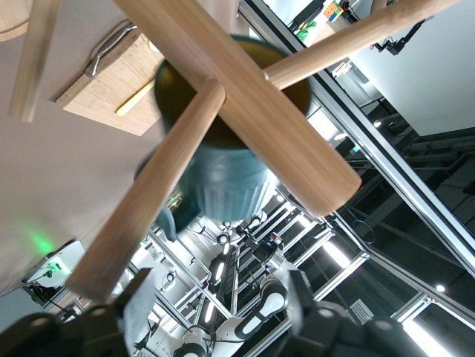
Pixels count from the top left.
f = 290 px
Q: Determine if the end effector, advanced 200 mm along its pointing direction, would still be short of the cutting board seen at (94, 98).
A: Yes.
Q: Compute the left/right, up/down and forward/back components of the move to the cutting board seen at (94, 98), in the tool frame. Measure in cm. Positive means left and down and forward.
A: [21.8, -16.7, 30.0]
